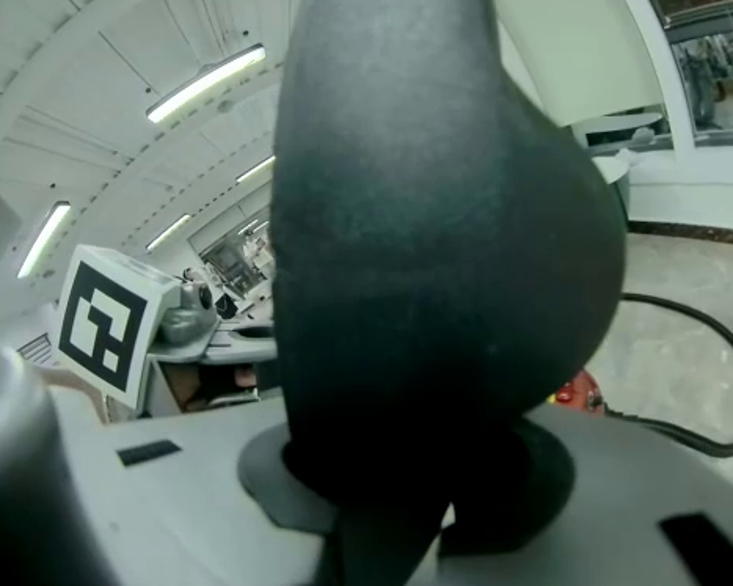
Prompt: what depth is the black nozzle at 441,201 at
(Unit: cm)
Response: 5.5

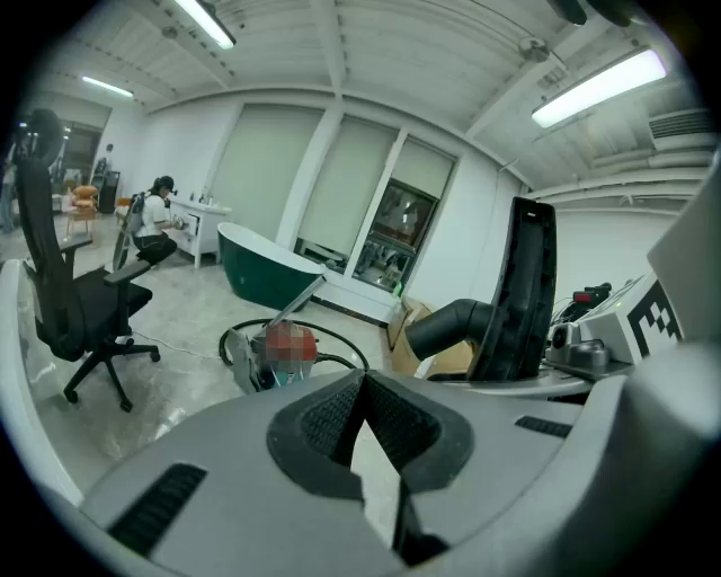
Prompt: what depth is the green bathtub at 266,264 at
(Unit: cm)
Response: 143.4

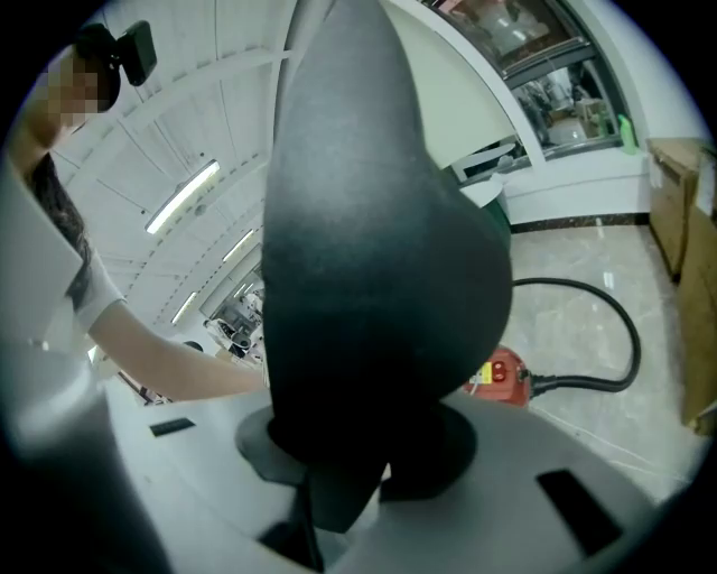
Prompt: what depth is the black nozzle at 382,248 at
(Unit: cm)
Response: 6.1

